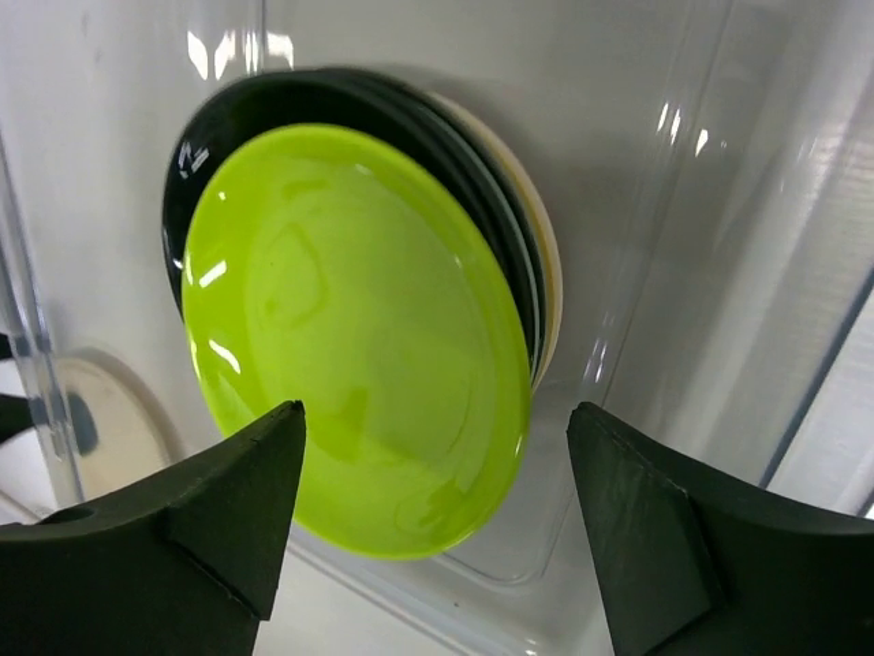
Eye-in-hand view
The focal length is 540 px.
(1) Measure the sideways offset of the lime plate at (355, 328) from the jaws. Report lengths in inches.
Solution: Probably 1in to the left.
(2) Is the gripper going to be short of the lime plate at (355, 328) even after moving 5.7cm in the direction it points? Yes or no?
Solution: No.
